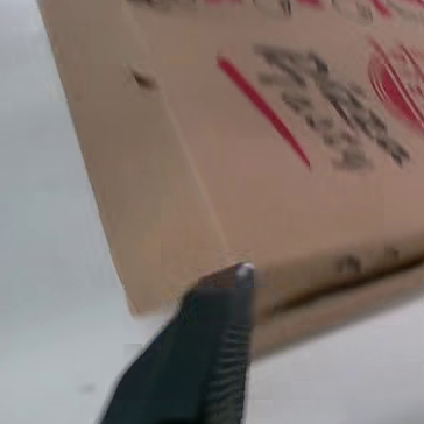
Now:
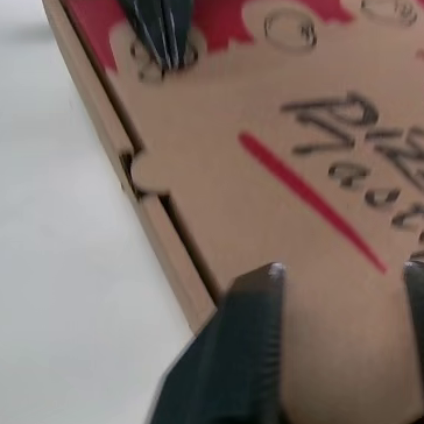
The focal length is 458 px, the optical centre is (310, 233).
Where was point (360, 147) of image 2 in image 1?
[310, 88]
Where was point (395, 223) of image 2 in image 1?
[326, 140]
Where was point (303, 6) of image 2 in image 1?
out of view
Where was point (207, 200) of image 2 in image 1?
[186, 93]
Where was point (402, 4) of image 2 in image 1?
[362, 5]
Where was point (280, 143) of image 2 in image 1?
[249, 71]
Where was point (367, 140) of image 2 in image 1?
[316, 85]
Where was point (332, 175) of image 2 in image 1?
[285, 100]
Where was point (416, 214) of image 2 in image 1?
[343, 139]
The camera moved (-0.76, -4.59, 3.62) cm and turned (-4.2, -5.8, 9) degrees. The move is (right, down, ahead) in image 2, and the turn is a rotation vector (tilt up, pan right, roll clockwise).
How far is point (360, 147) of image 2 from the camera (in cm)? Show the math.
Match in image 1: (310, 88)
Lens distortion: small
With the camera's turn undone = (310, 88) rotated by (4.2, 5.8, -9) degrees = (331, 48)
Parallax in y = 48 - 147 = -99 px
Pixels from centre = 48 - 233 = -185 px
Depth = (focal length * move down - pixels from centre * move ahead) / parallax = (458 * (-4.59) - (-185) * 3.62) / (-99) = (-2102.22 - (-669.7)) / (-99) = -1432.52 / (-99) = 14.5 cm
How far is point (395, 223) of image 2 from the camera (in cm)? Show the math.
Match in image 1: (326, 140)
Lens distortion: small
With the camera's turn undone = (326, 140) rotated by (4.2, 5.8, -9) degrees = (355, 99)
Parallax in y = 99 - 223 = -124 px
Pixels from centre = 99 - 233 = -134 px
Depth = (focal length * move down - pixels from centre * move ahead) / parallax = (458 * (-4.59) - (-134) * 3.62) / (-124) = (-2102.22 - (-485.08)) / (-124) = -1617.14 / (-124) = 13.0 cm
